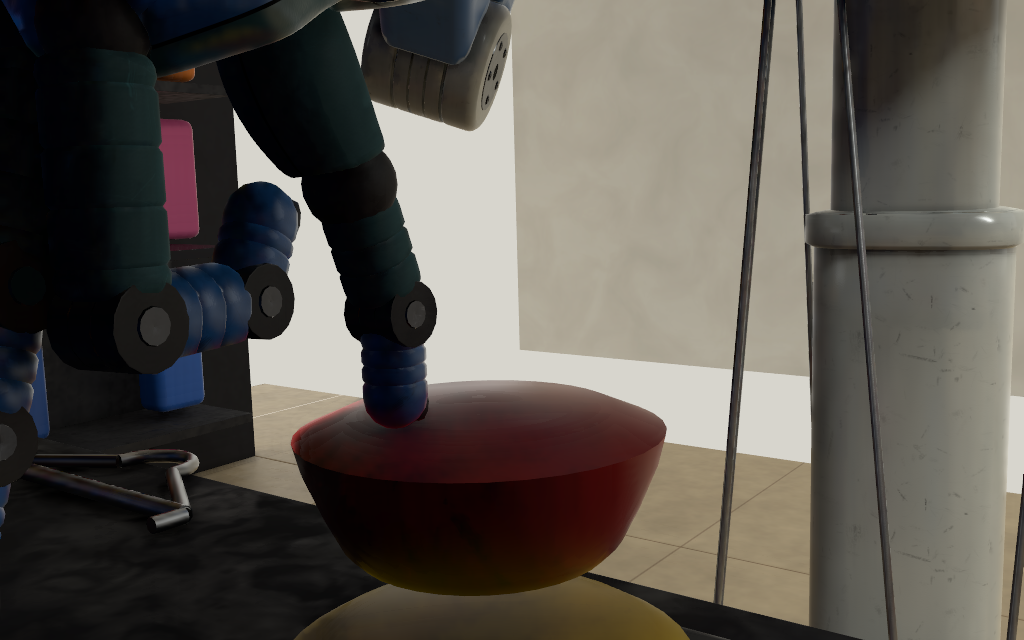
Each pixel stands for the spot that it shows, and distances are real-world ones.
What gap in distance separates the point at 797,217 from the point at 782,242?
0.152 m

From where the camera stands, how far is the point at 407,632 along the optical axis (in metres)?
0.284

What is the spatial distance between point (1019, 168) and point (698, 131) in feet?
5.251

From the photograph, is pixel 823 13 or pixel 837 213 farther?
pixel 823 13

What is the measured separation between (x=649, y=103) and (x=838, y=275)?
482.5 cm

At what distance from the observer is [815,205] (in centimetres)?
500.7

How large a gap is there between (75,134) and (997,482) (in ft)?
2.693

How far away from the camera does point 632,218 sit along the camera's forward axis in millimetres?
5641

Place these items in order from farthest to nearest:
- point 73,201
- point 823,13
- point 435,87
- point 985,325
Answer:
1. point 823,13
2. point 985,325
3. point 435,87
4. point 73,201

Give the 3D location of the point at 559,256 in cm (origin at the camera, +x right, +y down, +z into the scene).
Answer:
(28.9, -38.6, 597.0)

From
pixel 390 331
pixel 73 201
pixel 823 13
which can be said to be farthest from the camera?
pixel 823 13

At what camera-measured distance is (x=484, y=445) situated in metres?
0.236

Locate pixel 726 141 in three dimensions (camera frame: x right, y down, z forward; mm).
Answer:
(1147, -955, 5247)

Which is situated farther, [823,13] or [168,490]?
[823,13]

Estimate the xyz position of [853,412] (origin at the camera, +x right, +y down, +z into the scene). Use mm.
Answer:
(292, 79, 838)

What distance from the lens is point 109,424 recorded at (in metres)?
3.116

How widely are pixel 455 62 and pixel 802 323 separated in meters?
4.705

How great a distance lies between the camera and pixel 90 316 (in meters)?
0.157

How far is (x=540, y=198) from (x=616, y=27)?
43.26 inches

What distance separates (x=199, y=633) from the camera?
35.9 cm

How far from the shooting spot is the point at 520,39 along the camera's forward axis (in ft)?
19.493

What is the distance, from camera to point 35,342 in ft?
0.532

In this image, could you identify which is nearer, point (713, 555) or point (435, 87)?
point (435, 87)
